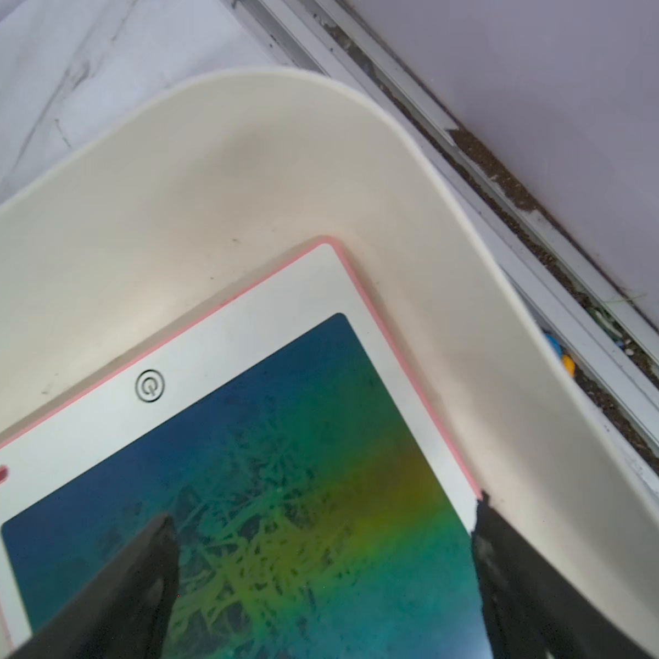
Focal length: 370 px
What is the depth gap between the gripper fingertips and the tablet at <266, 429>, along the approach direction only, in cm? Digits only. 5.4
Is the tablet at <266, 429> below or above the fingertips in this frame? above
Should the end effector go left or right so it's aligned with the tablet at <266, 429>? left
